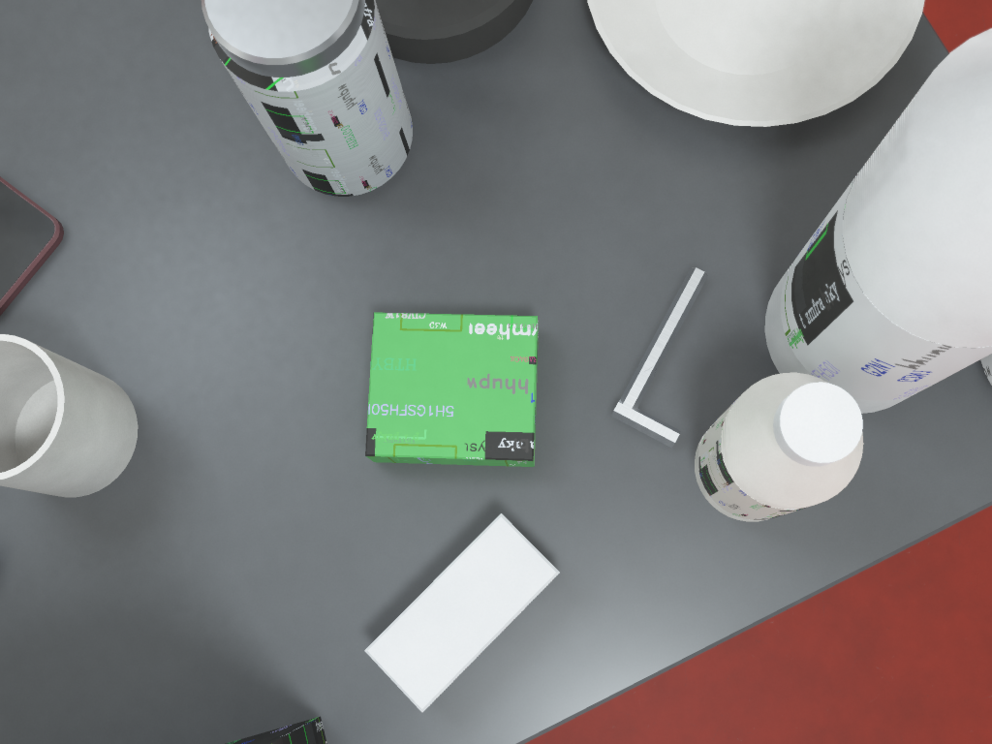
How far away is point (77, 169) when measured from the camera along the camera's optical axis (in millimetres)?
598

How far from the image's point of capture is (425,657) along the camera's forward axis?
1.651ft

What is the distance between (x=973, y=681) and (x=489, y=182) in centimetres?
111.3

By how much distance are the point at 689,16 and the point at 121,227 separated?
1.081 feet

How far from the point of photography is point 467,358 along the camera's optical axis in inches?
21.09

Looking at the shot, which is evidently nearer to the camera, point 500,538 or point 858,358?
point 858,358

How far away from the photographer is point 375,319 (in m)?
0.542

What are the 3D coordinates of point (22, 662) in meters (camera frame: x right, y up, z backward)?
(-0.239, -0.146, -0.547)

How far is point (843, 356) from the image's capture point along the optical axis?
464mm

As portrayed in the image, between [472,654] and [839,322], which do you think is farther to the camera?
[472,654]

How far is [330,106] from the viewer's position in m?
0.477

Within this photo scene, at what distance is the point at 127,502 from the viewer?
0.560 m

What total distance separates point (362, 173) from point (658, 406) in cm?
19.2

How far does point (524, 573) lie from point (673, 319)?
15.1 cm

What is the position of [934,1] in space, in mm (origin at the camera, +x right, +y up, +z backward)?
(628, 531, -1555)

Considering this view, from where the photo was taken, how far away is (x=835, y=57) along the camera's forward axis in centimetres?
57.7

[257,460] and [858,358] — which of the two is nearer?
[858,358]
